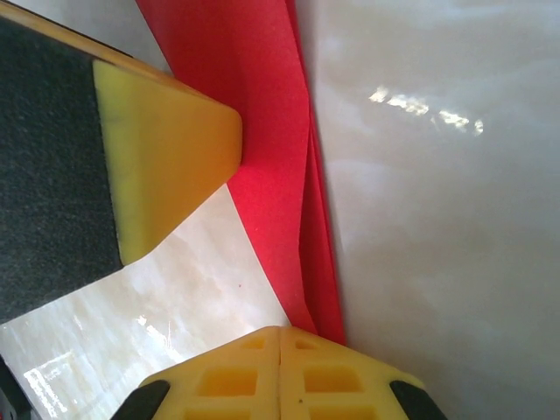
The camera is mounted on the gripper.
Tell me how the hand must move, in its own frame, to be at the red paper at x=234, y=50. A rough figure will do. 1 cm to the left, 7 cm up and 2 cm forward
